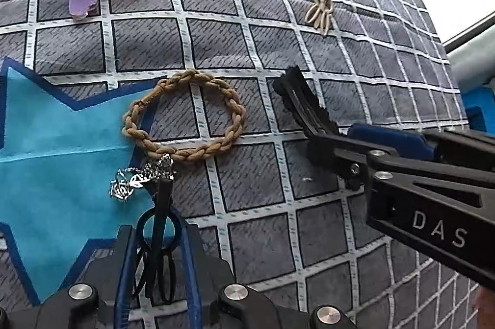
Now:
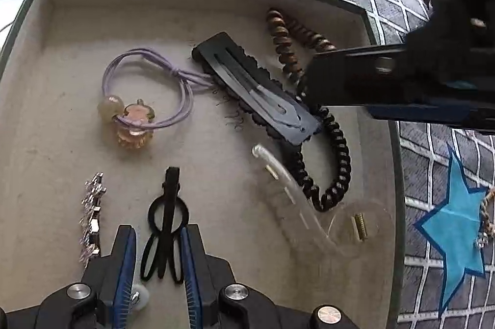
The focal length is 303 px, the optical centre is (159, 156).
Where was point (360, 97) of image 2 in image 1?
moved
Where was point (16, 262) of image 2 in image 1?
out of view
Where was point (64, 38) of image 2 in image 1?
out of view
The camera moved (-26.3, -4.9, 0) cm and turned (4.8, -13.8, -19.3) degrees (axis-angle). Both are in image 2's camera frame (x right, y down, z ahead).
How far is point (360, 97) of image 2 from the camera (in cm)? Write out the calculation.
In image 1: it moved, so can't triangulate
Depth by eye ≈ 8.0 cm
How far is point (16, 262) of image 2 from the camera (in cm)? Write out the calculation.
In image 1: out of view, so can't triangulate
Depth by eye ≈ 13.6 cm
